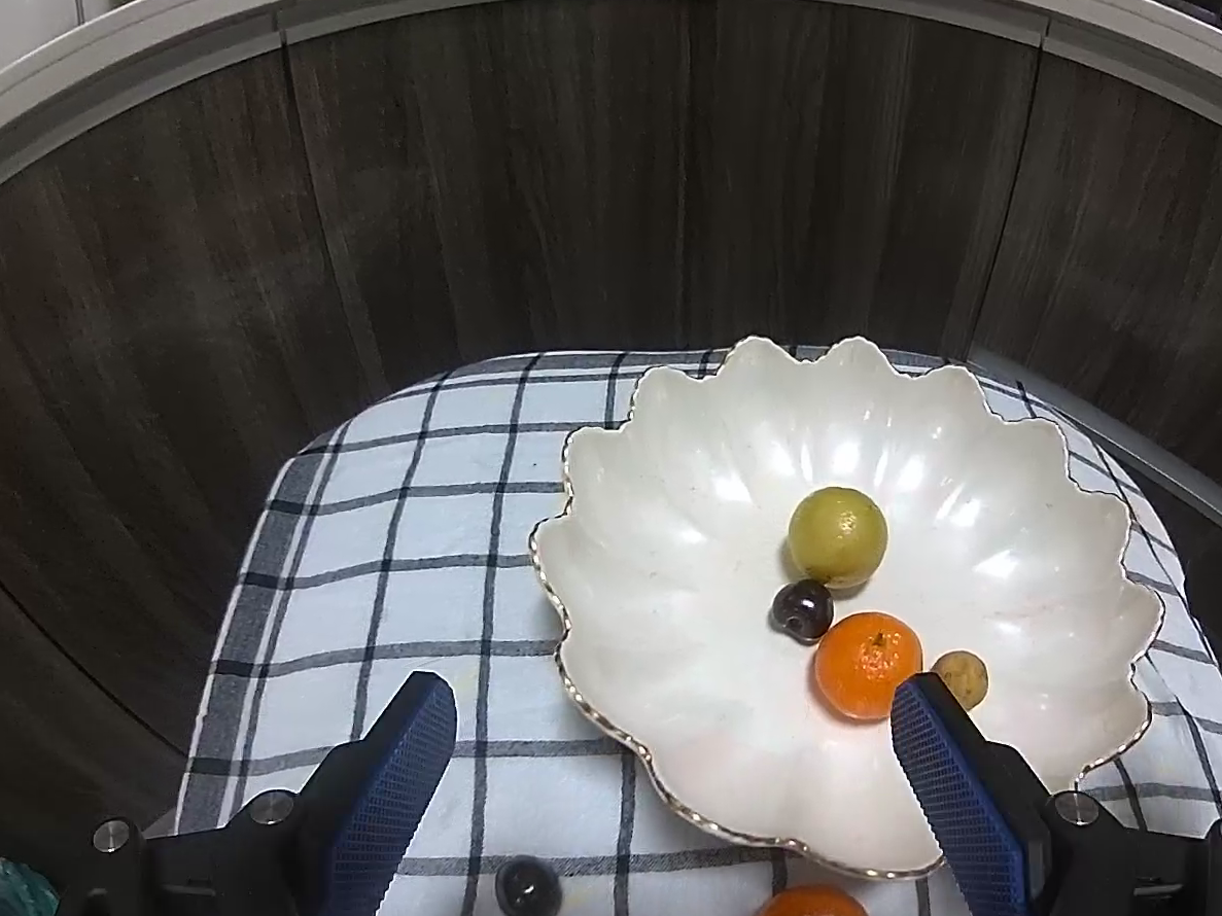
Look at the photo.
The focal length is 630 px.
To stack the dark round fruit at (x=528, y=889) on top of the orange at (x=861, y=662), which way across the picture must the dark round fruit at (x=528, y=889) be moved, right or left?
right
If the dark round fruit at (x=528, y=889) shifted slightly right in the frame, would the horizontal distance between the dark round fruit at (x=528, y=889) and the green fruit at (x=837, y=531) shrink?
yes
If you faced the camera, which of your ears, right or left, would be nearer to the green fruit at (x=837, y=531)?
left
